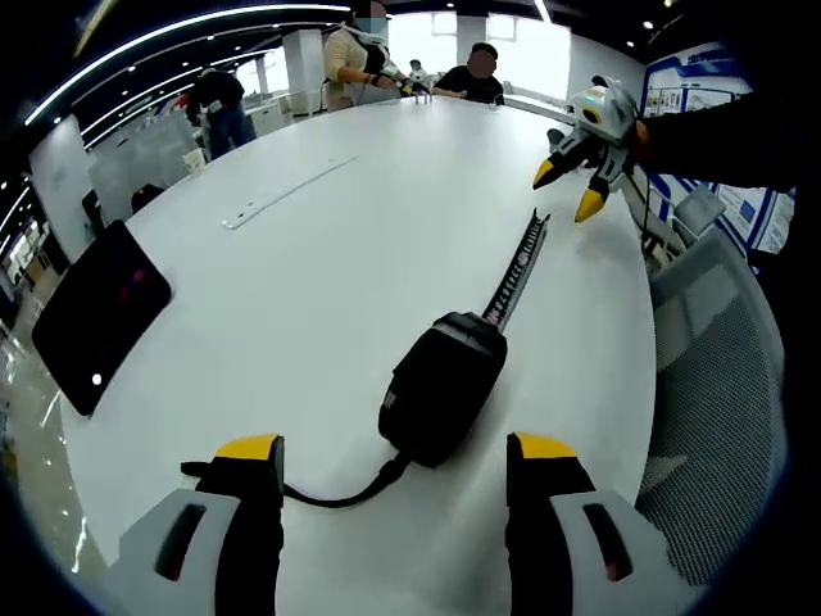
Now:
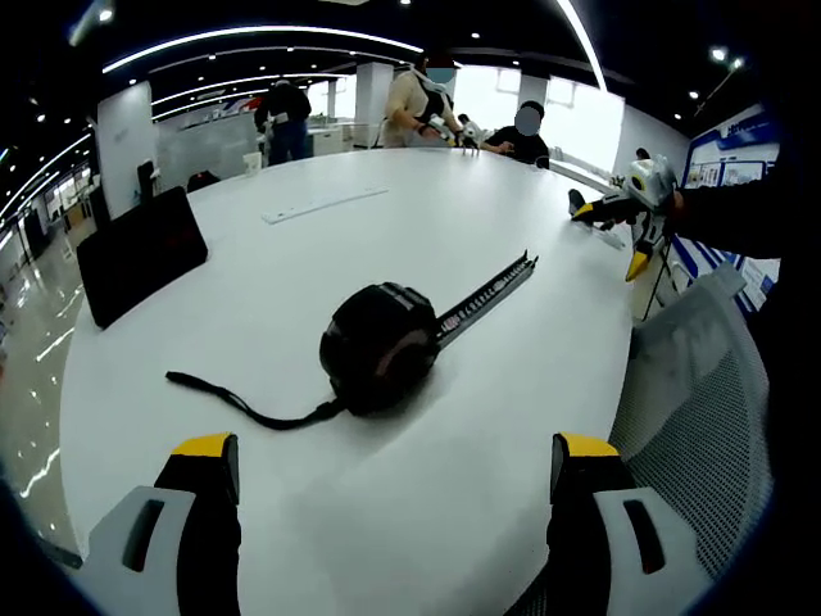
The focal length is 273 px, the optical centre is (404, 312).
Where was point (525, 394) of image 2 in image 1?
[577, 382]
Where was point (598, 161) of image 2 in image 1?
[550, 90]
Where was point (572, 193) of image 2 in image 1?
[552, 133]
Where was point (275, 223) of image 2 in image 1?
[236, 228]
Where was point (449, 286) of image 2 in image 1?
[472, 266]
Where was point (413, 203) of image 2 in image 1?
[387, 167]
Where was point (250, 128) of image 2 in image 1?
[184, 126]
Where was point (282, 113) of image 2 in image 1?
[215, 101]
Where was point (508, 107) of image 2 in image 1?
[448, 49]
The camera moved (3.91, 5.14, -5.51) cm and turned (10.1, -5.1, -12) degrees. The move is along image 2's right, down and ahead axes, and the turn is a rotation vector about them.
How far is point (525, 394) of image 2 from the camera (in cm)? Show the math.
Same point in image 1: (577, 382)
Lens distortion: too large to triangulate
Estimated depth ≈ 22.6 cm
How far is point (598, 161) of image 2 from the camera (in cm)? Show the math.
Same point in image 1: (550, 90)
Lens distortion: too large to triangulate
Estimated depth ≈ 311.5 cm
